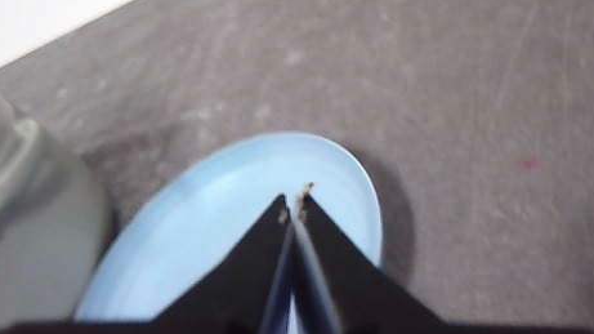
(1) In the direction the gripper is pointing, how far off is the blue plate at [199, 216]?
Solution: 0.229 m
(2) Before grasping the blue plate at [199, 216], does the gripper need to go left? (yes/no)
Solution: yes
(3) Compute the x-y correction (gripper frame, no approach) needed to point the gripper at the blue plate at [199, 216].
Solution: left by 0.065 m / down by 0.149 m
